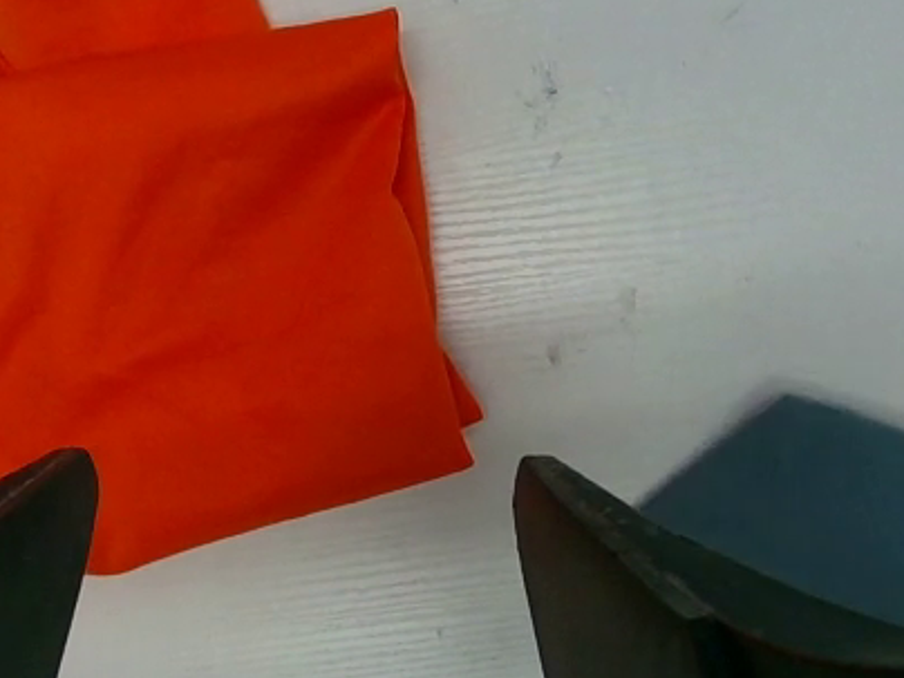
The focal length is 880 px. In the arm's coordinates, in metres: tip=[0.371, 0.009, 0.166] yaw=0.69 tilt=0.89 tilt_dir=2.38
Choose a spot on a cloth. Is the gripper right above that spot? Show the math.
Cloth: at (99, 211)
Where the gripper would land: (375, 426)
Gap right in the picture ≈ -0.090 m
Gap up in the picture ≈ 0.067 m
Picture right, in the arm's axes = (cos(yaw), sin(yaw)) = (cos(0.69), sin(0.69)) = (0.771, 0.637)
Picture up, in the arm's axes = (-sin(yaw), cos(yaw)) = (-0.637, 0.771)
Move = gap right · picture right + gap up · picture up = -0.090 · (0.771, 0.637) + 0.067 · (-0.637, 0.771) = (-0.112, -0.006) m
New position = tip + move = (0.371, 0.009) + (-0.112, -0.006) = (0.259, 0.003) m
Distance to move = √((-0.112)² + (-0.006)²) = 0.112 m
Lined up (within 0.02 m)? 0.112 ≥ 0.02, so no
